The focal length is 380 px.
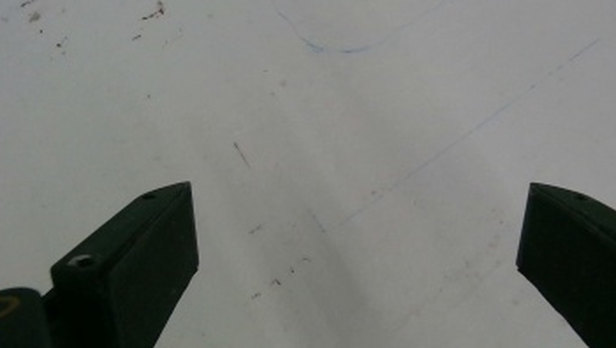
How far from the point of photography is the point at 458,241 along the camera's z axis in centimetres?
19.1

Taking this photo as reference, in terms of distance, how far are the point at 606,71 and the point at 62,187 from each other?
30.5 cm

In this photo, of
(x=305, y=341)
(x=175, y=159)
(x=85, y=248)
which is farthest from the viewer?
(x=175, y=159)

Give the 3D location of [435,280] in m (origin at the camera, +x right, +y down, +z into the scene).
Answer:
(0.063, 0.053, 0.186)

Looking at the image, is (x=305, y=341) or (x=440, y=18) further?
(x=440, y=18)

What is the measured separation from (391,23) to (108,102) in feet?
0.53

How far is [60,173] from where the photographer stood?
195 mm

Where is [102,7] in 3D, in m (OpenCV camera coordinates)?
(-0.115, -0.093, 0.219)

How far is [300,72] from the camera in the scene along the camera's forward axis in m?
0.21

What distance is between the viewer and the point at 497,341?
0.590ft

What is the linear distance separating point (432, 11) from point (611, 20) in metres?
0.11

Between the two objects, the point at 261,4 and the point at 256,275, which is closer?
the point at 256,275

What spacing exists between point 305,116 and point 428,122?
0.07 metres

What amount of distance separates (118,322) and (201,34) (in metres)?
0.18

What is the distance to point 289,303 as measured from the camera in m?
0.18

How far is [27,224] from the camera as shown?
0.19m

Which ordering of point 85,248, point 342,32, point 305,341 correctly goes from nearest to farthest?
point 85,248 < point 305,341 < point 342,32

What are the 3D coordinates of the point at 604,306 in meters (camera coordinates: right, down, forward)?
(0.056, 0.025, 0.069)

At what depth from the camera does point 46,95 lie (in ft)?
0.67

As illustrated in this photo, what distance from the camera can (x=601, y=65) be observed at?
8.57 inches

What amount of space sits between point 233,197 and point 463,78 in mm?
143

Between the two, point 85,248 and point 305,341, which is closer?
point 85,248

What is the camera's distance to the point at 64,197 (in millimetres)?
193
